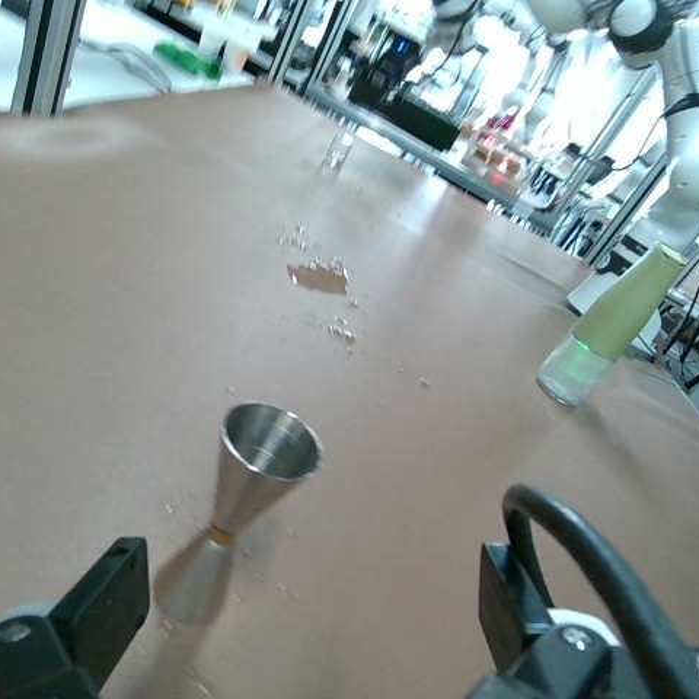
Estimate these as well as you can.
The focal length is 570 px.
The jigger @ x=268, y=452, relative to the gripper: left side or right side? left
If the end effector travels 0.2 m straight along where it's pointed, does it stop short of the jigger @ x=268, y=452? nope
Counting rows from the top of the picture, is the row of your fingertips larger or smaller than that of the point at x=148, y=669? smaller
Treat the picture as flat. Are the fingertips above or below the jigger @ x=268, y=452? below
